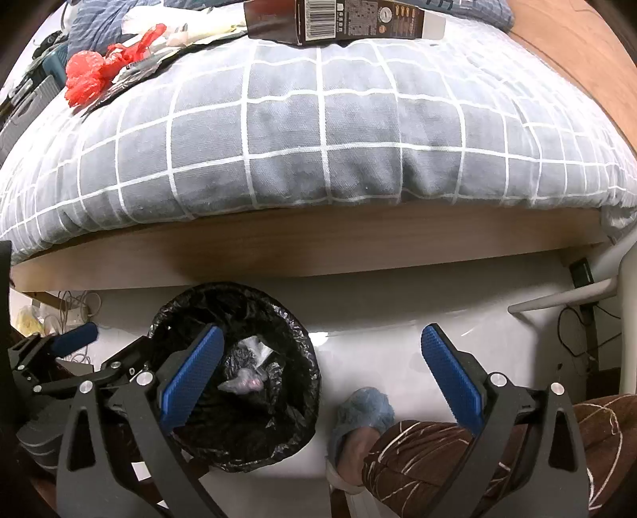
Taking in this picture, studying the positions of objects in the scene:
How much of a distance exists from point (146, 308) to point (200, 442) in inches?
18.29

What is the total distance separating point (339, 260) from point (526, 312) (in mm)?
699

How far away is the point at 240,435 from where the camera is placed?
0.294 meters

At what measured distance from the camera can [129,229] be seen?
0.181 meters

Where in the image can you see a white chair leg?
(557, 299)

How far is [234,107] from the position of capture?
0.384ft

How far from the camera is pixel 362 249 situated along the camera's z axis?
0.282 metres

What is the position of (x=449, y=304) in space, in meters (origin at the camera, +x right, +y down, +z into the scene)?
(0.330, 0.117, 0.583)

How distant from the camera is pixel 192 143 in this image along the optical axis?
0.118m

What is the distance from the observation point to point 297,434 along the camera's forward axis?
0.255 metres

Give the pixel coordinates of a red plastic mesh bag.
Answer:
(99, 67)

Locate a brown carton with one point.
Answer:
[342, 20]

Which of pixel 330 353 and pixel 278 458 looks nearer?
pixel 278 458

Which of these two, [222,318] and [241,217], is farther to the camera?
[222,318]

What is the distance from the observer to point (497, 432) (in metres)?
0.038

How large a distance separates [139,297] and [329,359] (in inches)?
22.40

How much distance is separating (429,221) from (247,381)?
39.7 centimetres

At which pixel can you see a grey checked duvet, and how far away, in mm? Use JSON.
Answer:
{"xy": [318, 132], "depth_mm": 125}

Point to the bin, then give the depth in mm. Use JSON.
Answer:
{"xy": [306, 358], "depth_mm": 296}

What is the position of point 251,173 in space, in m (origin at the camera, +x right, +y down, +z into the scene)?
(-0.042, -0.050, 0.132)

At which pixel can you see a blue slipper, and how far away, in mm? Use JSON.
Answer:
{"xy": [364, 410], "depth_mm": 434}

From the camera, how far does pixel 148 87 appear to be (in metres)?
0.116
